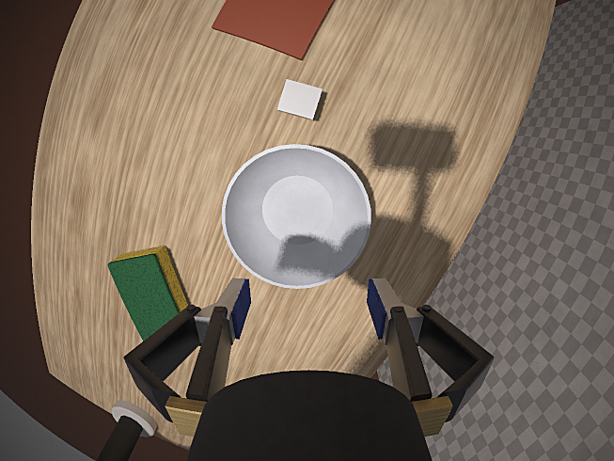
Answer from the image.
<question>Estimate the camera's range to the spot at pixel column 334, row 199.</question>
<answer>~26.8cm</answer>
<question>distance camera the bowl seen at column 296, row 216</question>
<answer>~27.6cm</answer>
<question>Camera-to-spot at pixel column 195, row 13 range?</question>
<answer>~21.7cm</answer>
